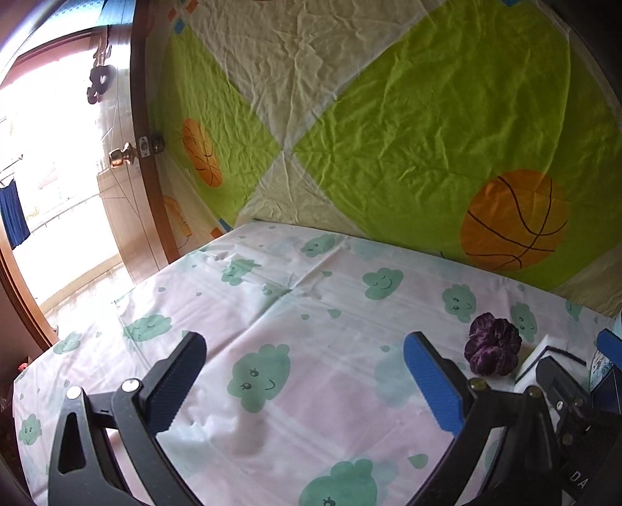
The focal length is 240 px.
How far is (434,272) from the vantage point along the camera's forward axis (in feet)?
0.909

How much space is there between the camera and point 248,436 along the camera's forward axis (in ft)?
0.429

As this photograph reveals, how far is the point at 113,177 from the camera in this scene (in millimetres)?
612

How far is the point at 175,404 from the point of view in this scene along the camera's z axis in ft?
0.235

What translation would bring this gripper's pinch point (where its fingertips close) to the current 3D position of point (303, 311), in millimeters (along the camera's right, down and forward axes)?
(0, 11, 108)

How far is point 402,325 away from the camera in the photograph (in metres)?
0.212

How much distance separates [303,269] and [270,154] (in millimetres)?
184

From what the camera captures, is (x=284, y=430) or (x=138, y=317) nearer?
(x=284, y=430)

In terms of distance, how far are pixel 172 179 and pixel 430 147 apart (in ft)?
2.125

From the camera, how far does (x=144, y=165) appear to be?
467 mm

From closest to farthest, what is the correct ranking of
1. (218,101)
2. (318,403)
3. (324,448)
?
(324,448)
(318,403)
(218,101)

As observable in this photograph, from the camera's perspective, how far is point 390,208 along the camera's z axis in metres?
0.282

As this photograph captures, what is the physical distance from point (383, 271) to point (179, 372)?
0.263 metres

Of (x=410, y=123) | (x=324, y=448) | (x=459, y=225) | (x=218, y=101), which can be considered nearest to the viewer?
(x=324, y=448)

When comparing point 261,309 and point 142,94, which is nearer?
point 261,309

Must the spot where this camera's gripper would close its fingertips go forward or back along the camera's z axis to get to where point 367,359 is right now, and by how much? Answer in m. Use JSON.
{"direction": "forward", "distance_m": 0.053}

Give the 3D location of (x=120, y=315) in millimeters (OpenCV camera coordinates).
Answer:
(-240, 65, 238)

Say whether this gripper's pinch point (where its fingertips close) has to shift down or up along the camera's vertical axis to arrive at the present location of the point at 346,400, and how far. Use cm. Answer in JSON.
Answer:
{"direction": "down", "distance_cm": 6.4}

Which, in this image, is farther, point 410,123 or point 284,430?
point 410,123

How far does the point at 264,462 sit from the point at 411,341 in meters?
0.120

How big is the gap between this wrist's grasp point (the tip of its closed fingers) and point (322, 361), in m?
0.072

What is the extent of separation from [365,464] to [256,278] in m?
0.238

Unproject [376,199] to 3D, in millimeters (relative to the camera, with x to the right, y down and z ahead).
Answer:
(92, -84, 284)

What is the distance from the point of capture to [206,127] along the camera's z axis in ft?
1.229

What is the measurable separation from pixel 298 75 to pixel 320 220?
0.224 metres

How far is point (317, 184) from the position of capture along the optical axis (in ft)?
1.055

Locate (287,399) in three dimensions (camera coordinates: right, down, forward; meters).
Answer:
(-0.012, 0.099, 0.157)
